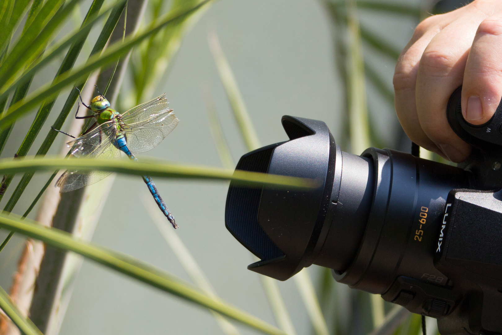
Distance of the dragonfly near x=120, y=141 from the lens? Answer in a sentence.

I'd estimate 0.292 m.

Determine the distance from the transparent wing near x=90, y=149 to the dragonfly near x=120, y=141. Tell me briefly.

Around 0.021 m.

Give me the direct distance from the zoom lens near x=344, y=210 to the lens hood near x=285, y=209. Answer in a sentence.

My estimate is 0.039 m.

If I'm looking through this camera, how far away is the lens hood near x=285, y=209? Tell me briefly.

About 0.251 m from the camera.

